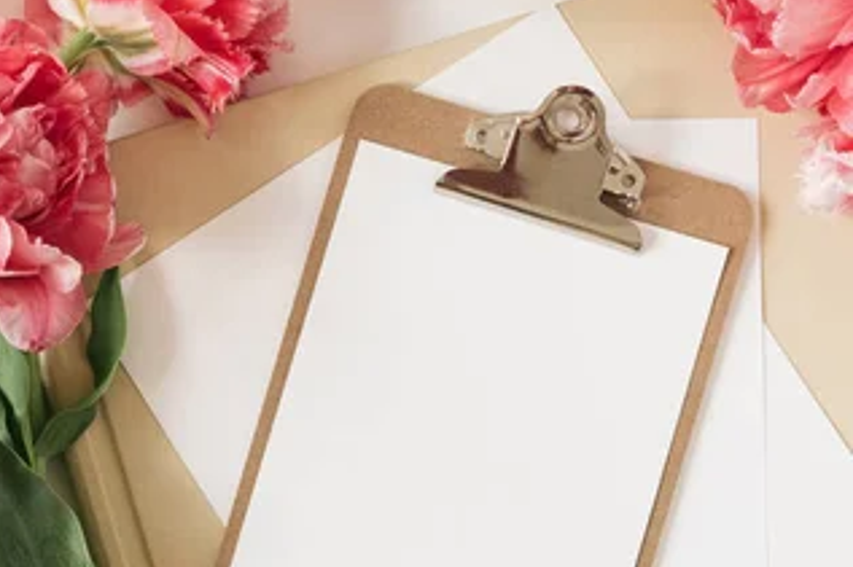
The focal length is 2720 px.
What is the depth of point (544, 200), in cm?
101.9
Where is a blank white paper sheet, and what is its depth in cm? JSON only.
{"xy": [469, 455], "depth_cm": 101.4}
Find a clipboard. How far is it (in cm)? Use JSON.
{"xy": [531, 194], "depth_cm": 101.9}
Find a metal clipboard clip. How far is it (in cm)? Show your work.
Position in the image: (555, 167)
Edge pixels: (466, 135), (641, 197)
Apparent span = √((641 - 466)² + (197 - 135)²) = 186 px
Physical span ≈ 6.9 cm
Distance = focal length × physical span / apparent span = 2720 × 6.9 / 186 = 100.9 cm
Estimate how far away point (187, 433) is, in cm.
101.1
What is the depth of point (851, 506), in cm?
101.7
